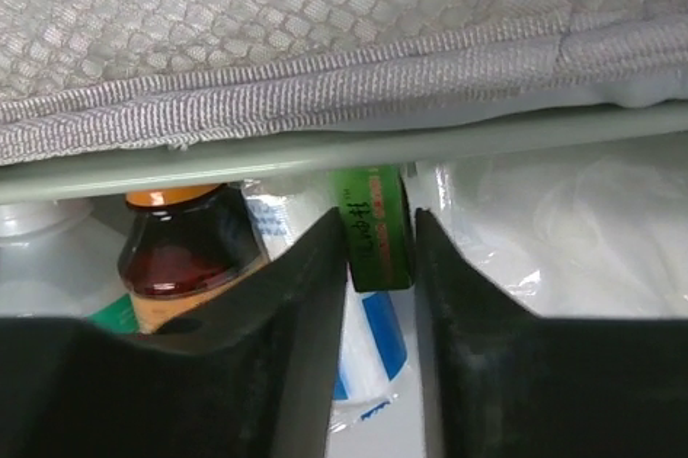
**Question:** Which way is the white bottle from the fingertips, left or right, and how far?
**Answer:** left by 9.6 centimeters

